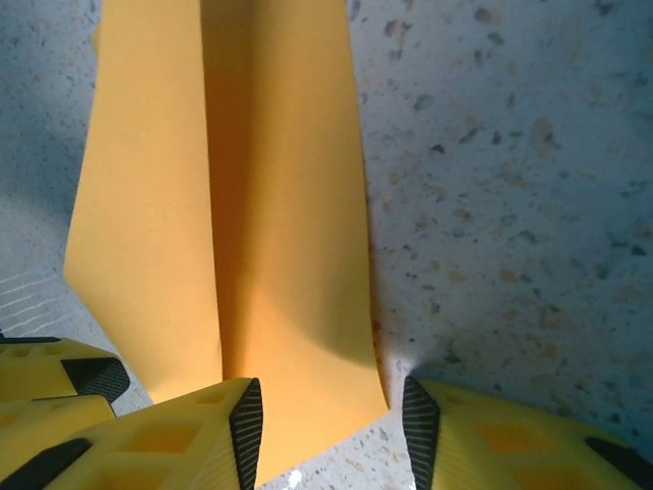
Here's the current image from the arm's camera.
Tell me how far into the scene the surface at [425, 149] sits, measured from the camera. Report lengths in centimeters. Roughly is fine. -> 7 centimeters from the camera.
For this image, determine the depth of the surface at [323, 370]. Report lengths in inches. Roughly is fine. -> The camera is 4 inches from the surface at [323, 370].
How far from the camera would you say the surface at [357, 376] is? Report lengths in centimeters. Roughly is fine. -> 10 centimeters or so.
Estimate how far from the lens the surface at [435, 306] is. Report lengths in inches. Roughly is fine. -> Maybe 3 inches.
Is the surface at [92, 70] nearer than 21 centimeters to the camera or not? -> yes
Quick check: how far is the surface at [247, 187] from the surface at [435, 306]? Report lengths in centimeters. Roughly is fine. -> Around 5 centimeters.
